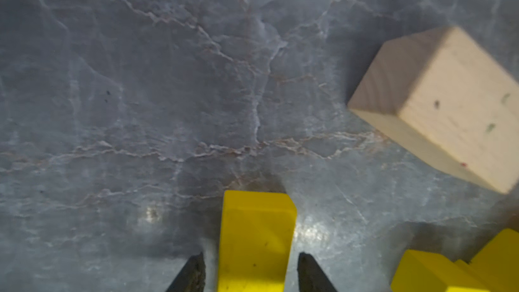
Input: How far away from the fingertips is the plain tan block at pixel (447, 106)?
Output: From the fingertips, the distance to the plain tan block at pixel (447, 106) comes to 3.7 inches.
